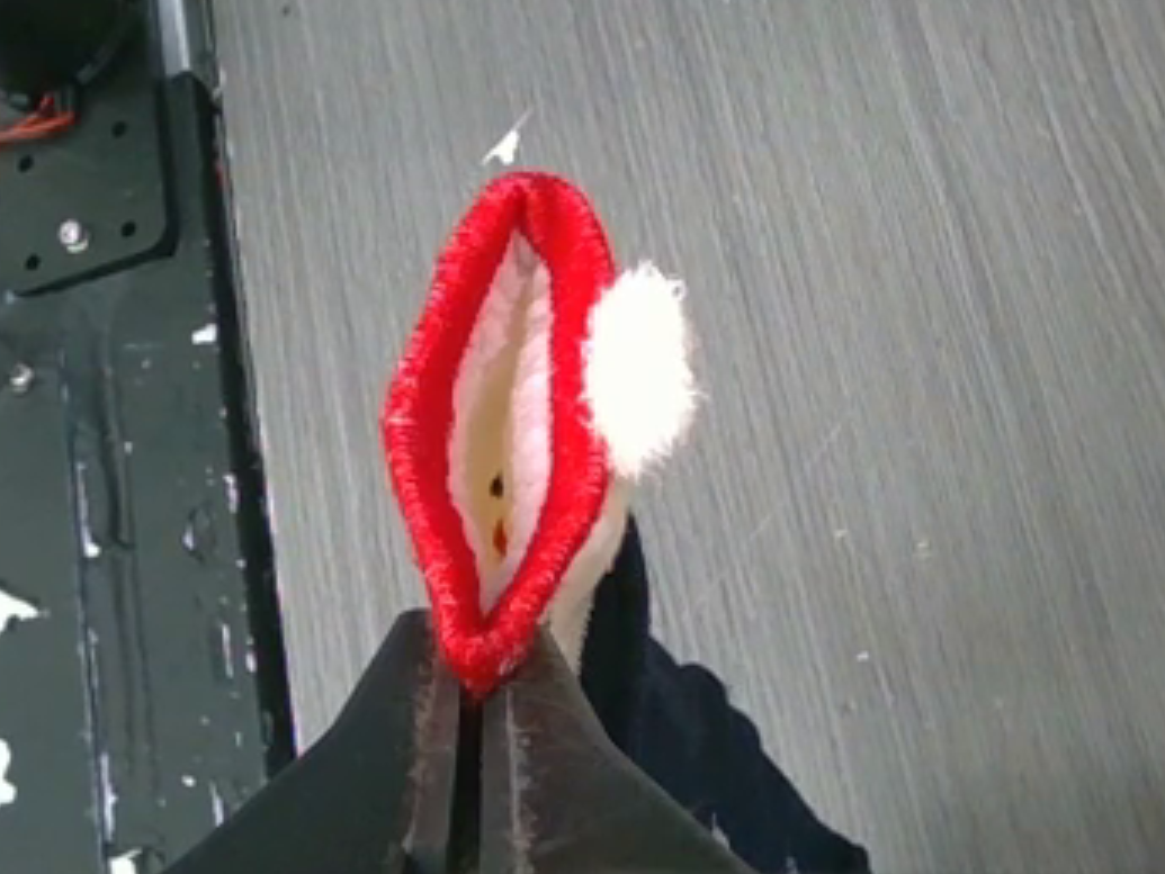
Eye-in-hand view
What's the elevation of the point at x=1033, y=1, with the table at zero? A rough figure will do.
approximately 0.00 meters
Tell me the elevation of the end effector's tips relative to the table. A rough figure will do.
approximately 0.27 meters
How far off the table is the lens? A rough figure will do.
approximately 0.41 meters
